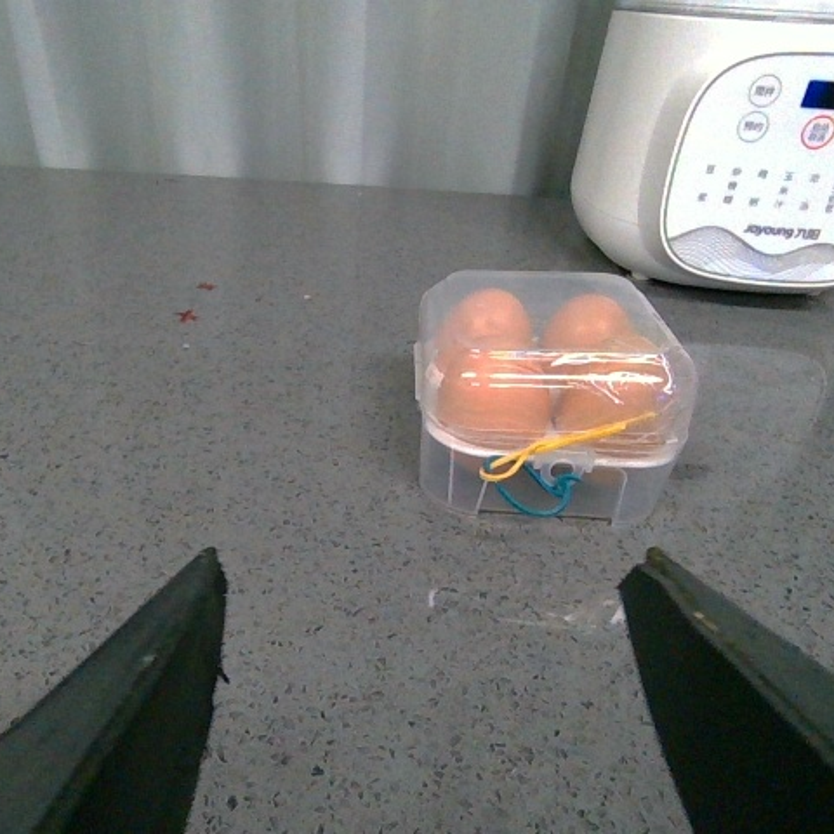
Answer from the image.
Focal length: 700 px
The egg at (591, 317) — depth? Roughly is fine. The distance between the camera and the egg at (591, 317) comes out to 288 mm.
Estimate the left/right move needed to align the gripper with the egg at (591, 317). Roughly is fine. The sideways correction needed to align the end effector with the egg at (591, 317) is 88 mm right.
